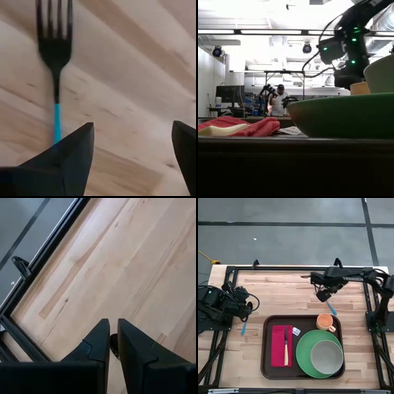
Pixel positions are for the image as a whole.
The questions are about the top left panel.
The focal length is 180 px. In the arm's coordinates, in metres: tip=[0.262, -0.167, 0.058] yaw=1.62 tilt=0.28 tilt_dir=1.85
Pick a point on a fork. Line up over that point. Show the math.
Fork: at (54, 52)
Spot straight below the gripper: (108, 97)
Gap right in the picture ≈ -0.045 m
Gap up in the picture ≈ 0.044 m
Picture right, in the arm's axes = (cos(yaw), sin(yaw)) = (cos(1.62), sin(1.62)) = (-0.049, 0.999)
Picture up, in the arm's axes = (-sin(yaw), cos(yaw)) = (-0.999, -0.049)
Move = gap right × picture right + gap up × picture up = -0.045 × (-0.049, 0.999) + 0.044 × (-0.999, -0.049) = (-0.042, -0.047) m
New position = tip + move = (0.262, -0.167) + (-0.042, -0.047) = (0.220, -0.214) m
Length of the move = √((-0.042)² + (-0.047)²) = 0.063 m
Lined up before moving (within 0.02 m)? 0.063 ≥ 0.02, so no
